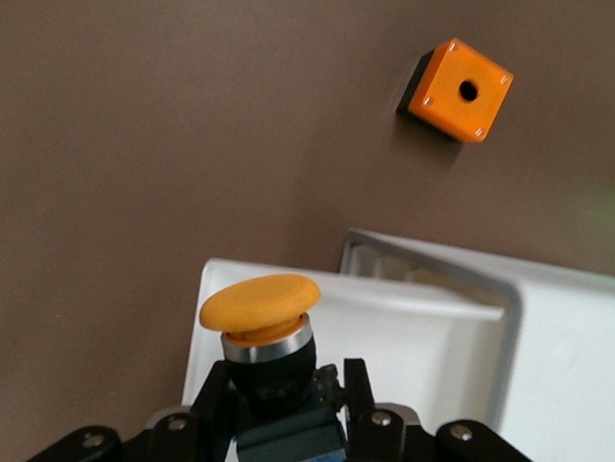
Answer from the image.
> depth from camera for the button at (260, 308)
approx. 141 mm
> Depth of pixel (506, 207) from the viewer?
approx. 526 mm
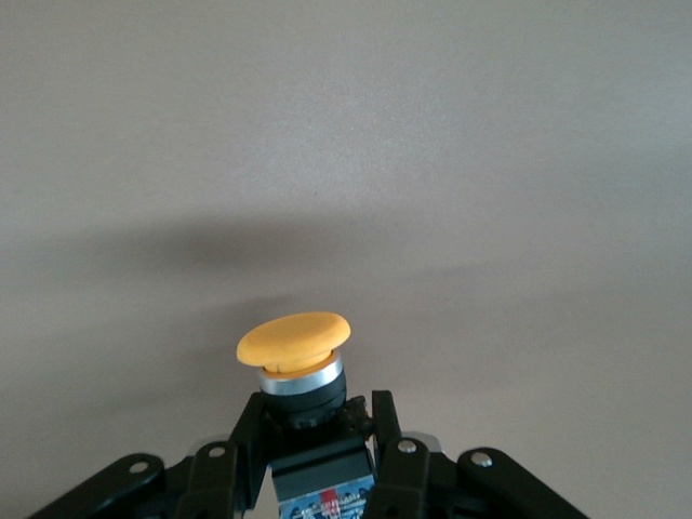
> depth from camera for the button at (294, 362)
approx. 139 mm
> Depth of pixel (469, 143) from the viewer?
approx. 226 mm
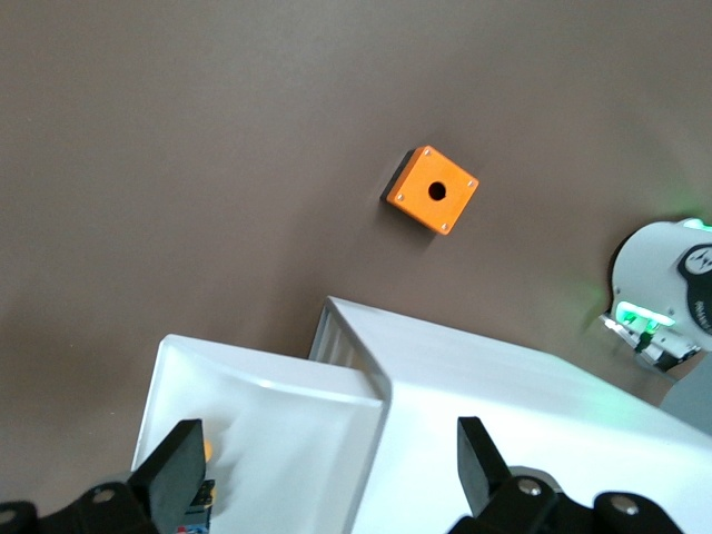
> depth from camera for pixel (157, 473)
approx. 115 mm
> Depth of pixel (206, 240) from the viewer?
approx. 500 mm
